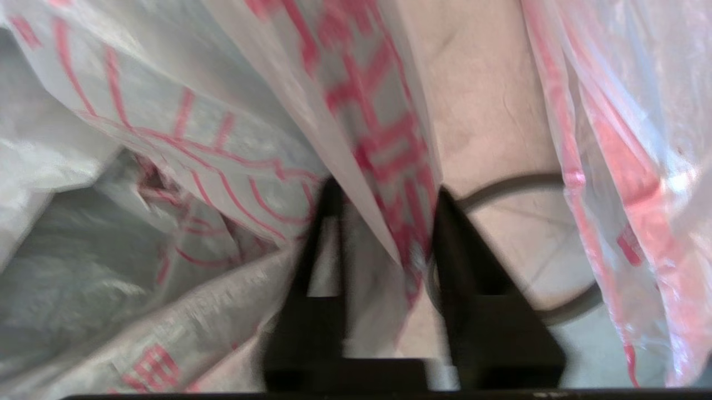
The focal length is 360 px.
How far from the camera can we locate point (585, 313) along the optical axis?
49.6 centimetres

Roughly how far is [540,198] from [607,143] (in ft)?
0.606

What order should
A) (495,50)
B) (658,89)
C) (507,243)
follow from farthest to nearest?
(507,243) > (495,50) > (658,89)

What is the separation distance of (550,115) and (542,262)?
21.7 cm

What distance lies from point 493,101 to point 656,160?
0.149 m

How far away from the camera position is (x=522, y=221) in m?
0.425

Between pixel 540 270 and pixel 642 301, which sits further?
pixel 540 270

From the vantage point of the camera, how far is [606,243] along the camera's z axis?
0.346 metres

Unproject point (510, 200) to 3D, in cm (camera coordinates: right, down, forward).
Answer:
(17.6, -0.2, 40.7)

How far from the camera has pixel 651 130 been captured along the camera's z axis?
0.220 meters

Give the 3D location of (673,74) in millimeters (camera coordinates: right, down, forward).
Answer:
(192, -77, 213)

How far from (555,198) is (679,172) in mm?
188

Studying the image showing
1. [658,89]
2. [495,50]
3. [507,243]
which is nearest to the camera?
[658,89]

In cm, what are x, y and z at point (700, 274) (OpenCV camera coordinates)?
(23.4, 4.9, 24.0)

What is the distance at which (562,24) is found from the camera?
237mm

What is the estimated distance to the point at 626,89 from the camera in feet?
0.726

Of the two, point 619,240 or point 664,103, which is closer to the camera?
point 664,103

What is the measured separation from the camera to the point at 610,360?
56.4cm

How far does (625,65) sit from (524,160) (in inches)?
6.68

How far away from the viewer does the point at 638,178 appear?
0.227m

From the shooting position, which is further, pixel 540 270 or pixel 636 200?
pixel 540 270

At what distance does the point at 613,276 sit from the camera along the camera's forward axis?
1.115 feet
